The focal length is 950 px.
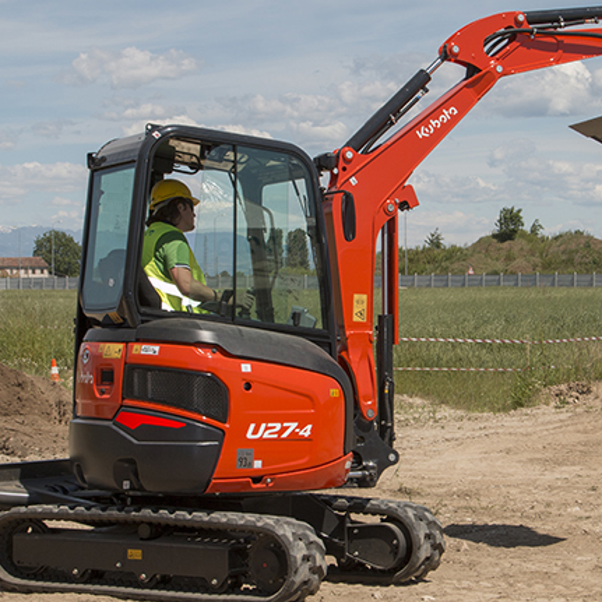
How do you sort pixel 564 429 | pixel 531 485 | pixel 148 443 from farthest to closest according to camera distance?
pixel 564 429 > pixel 531 485 > pixel 148 443

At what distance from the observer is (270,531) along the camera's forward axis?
18.8 feet

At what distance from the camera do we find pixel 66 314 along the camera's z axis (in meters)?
28.7

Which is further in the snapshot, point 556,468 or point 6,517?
point 556,468

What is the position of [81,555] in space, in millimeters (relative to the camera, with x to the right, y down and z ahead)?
(-1426, 1656, 6248)

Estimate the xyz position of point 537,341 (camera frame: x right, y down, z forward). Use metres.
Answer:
(4.65, 0.80, 18.54)

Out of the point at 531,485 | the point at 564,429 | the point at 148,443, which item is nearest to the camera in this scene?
the point at 148,443

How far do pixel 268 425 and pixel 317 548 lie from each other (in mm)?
816

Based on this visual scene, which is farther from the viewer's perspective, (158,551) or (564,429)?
(564,429)

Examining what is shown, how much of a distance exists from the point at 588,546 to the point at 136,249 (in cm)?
439

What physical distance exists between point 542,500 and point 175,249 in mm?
5236

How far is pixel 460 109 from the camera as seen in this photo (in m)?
7.52

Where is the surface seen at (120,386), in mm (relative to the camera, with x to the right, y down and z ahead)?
(-1118, 530, 5957)

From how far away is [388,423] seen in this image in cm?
701

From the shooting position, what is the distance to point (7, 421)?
43.4 feet

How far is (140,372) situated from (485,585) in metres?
2.78

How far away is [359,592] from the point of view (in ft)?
20.8

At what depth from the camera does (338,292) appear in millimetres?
6507

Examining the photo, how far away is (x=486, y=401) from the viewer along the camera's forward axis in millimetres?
15823

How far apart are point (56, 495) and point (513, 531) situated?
3.93m

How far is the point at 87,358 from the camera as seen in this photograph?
6243mm

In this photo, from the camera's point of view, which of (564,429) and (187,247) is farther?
(564,429)

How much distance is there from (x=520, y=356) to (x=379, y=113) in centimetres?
1157
